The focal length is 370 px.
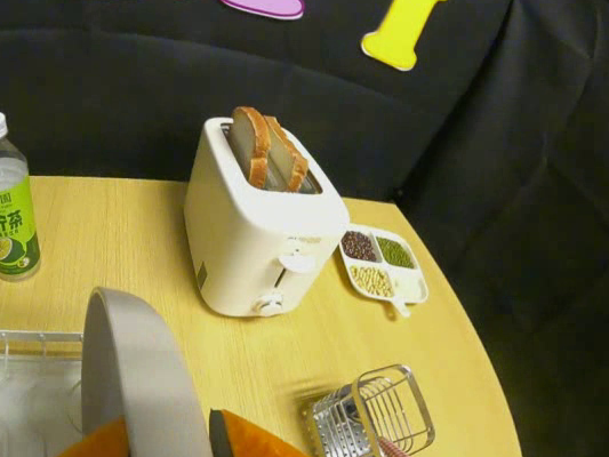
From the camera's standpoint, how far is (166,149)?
22.81 inches

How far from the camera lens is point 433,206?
1.053m

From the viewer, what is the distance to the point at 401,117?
833 mm

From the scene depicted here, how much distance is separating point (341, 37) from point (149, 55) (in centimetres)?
33.4

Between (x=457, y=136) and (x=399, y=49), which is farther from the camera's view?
(x=457, y=136)

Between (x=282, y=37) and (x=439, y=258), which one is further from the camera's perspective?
(x=439, y=258)

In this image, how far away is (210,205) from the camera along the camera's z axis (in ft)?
1.217

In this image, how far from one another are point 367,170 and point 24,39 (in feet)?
2.586

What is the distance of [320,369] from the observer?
1.298ft

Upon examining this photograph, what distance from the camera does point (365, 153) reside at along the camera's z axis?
87.0 cm

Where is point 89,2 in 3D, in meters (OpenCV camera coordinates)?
(-0.231, -0.345, 0.336)

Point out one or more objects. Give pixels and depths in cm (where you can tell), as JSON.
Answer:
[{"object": "round grey plate", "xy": [145, 410], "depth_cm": 8.6}, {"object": "wire basket", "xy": [374, 416]}]

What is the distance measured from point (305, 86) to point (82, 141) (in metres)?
0.393

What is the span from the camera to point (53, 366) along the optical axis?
0.832 feet

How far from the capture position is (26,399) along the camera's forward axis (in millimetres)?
217

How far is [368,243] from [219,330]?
31.2cm

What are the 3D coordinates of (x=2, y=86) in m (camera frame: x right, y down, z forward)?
(-0.375, -0.242, 0.347)

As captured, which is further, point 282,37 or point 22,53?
point 282,37
